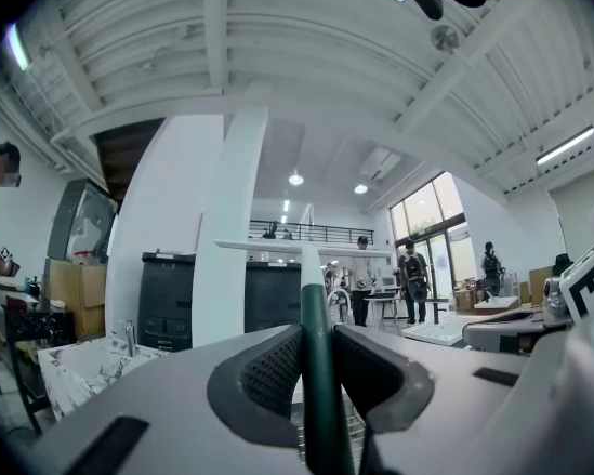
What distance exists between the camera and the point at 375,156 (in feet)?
16.060

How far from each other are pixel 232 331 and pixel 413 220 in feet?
22.825

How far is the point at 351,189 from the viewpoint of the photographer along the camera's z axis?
6713 mm

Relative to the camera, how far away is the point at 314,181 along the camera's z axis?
21.233 feet

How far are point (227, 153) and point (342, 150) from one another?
523.9 centimetres

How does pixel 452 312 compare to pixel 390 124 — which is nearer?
pixel 452 312

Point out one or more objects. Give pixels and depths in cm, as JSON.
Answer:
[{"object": "green handle", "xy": [317, 339], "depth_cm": 9.2}]

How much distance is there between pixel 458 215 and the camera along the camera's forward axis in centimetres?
363.7

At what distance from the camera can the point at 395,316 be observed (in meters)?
2.792

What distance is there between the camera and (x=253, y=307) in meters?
1.065

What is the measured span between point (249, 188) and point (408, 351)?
3.213 ft

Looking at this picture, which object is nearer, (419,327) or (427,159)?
(419,327)

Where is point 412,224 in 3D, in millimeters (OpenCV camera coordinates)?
(4545, -563, 5534)

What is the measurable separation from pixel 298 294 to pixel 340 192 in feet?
21.146

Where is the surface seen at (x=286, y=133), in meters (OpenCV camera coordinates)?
(-0.398, -3.315, 4.790)

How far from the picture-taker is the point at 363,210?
7.379 metres

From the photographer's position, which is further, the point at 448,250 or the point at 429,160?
the point at 448,250

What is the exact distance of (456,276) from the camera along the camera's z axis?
11.940ft
